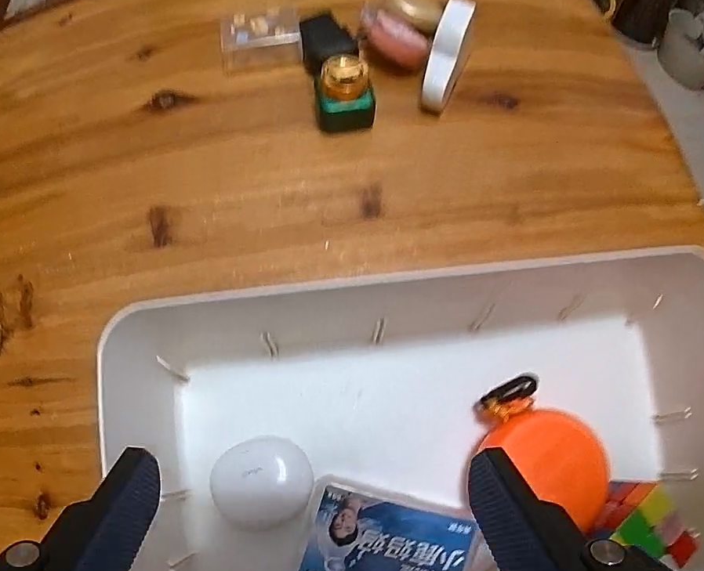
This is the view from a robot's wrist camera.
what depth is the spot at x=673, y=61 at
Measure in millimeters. 1193 mm
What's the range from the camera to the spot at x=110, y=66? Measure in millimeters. 344 mm
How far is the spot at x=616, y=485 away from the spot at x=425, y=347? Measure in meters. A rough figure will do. 0.14 m
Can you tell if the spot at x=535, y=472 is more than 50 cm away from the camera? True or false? False
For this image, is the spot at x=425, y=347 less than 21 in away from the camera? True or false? True
